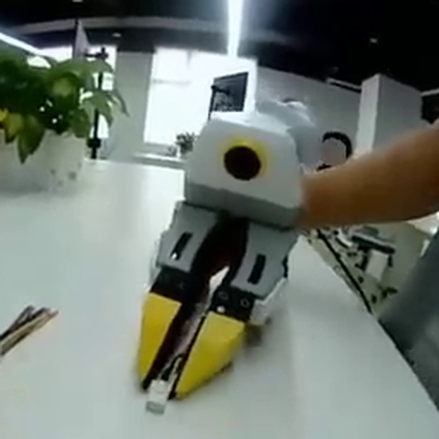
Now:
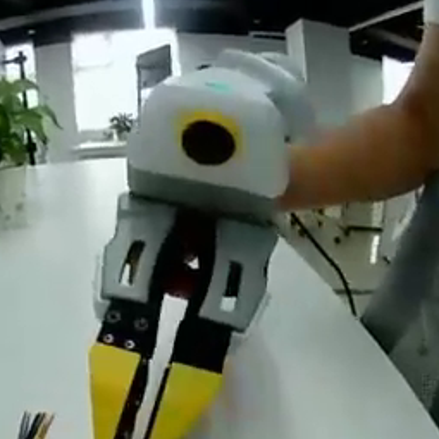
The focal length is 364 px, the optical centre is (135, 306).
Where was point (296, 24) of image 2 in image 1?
[373, 79]
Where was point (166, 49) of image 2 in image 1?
[243, 76]
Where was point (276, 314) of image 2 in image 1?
[296, 298]
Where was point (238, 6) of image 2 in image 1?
[320, 49]
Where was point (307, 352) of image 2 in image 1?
[320, 330]
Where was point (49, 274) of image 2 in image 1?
[86, 228]
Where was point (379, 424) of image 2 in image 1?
[384, 402]
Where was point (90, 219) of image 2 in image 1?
[137, 202]
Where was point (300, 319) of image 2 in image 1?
[319, 307]
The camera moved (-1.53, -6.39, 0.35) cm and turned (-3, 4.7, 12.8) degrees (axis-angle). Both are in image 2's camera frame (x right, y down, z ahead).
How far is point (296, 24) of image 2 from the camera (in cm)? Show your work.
Same point in image 1: (373, 79)
Lens distortion: too large to triangulate
Estimated depth ≈ 348.7 cm
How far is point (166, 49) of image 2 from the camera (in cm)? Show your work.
Same point in image 1: (243, 76)
Lens distortion: too large to triangulate
Estimated depth ≈ 233.1 cm
